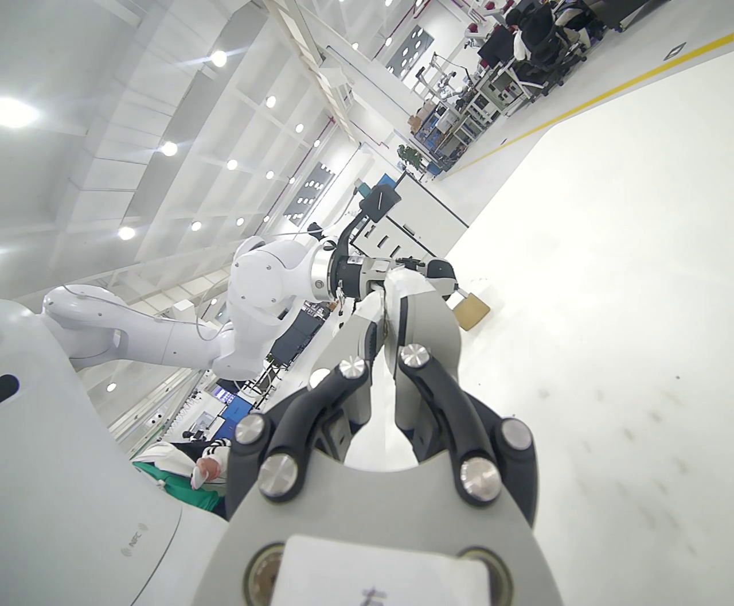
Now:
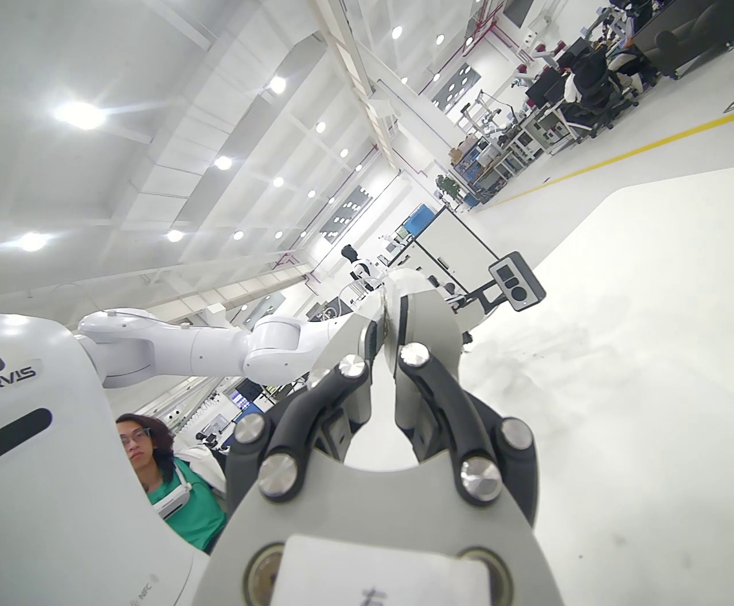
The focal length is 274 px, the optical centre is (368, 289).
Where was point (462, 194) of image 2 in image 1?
[425, 163]
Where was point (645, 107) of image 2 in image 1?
[593, 62]
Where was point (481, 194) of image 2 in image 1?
[443, 162]
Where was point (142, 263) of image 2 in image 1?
[97, 266]
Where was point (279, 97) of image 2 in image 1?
[222, 72]
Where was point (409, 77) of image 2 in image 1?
[360, 42]
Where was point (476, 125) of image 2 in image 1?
[432, 90]
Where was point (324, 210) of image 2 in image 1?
[285, 191]
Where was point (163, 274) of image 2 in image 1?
[120, 275]
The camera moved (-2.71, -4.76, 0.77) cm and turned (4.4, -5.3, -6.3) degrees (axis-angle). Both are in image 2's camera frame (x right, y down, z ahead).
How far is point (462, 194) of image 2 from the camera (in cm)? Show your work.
Same point in image 1: (425, 163)
Lens distortion: small
With the camera's turn undone = (425, 163) rotated by (-4.4, 5.3, 6.3) degrees = (462, 193)
Parallax in y = 193 - 194 = -1 px, too small to triangulate
Depth ≈ 633.0 cm
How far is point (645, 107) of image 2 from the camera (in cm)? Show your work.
Same point in image 1: (593, 62)
Lens distortion: too large to triangulate
Depth ≈ 281.7 cm
